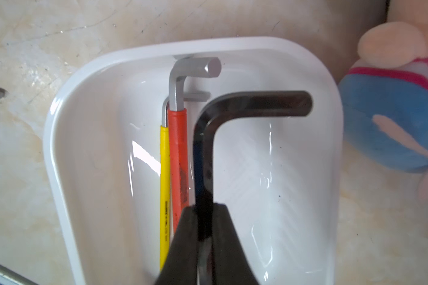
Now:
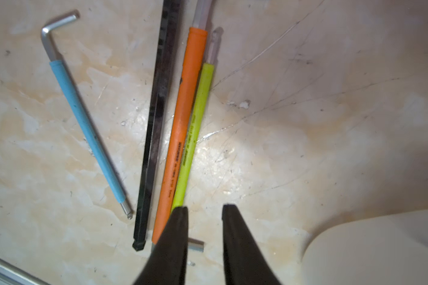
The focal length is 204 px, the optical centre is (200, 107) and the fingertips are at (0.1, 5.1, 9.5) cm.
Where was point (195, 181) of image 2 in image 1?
out of view
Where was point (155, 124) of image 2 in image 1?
out of view
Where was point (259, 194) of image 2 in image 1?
[67, 34]
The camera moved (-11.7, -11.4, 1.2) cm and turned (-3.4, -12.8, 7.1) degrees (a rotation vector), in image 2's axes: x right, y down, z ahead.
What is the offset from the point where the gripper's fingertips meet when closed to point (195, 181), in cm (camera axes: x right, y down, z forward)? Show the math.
In image 1: out of view, so can't triangulate
Depth ≈ 16.0 cm
Right of the camera ≈ -0.3 cm
Down from the camera ≈ 5.4 cm
Offset = (right, down, depth) - fingertips = (-0.3, 5.4, 16.0) - (0.1, 5.1, 9.5) = (-0.4, 0.3, 6.5) cm
Between the fingers? no
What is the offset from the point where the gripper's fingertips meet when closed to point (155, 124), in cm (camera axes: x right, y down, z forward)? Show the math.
In image 1: out of view, so can't triangulate
Depth ≈ 14.4 cm
Right of the camera = (x - centre x) × depth / focal length = (155 - 200) × 14.4 / 204 = -3.2 cm
Down from the camera = (y - centre y) × depth / focal length = (124 - 107) × 14.4 / 204 = 1.2 cm
Offset = (right, down, depth) - fingertips = (-3.2, 1.2, 14.4) - (0.1, 5.1, 9.5) = (-3.3, -3.9, 4.9) cm
Between the fingers? no
